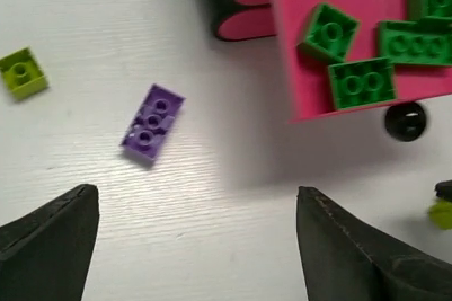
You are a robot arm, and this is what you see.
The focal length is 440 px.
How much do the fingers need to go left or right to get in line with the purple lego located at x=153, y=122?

Left: 4.7 centimetres.

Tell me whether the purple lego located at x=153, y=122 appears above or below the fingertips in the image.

Above.

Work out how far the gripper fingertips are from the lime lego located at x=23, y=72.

About 29.3 centimetres.

